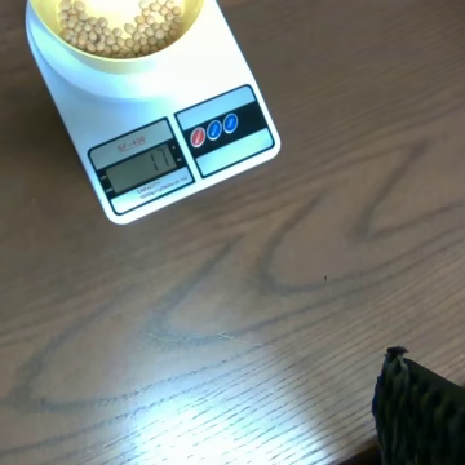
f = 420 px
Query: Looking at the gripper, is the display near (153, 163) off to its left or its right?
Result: Aligning the TCP with the display near (153, 163) requires a shift to the left.
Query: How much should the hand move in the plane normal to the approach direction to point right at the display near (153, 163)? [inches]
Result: Aligning the claw with the display near (153, 163) in the tool frame takes 0.8 in to the left and 0.9 in down.
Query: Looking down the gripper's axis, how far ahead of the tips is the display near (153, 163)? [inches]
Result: Along the tool axis, the display near (153, 163) sits beyond the tool tip by 9.6 in.
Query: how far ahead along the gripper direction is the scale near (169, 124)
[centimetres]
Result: Along the gripper's pointing direction, the scale near (169, 124) lies ahead of the fingertips by 25.8 cm.
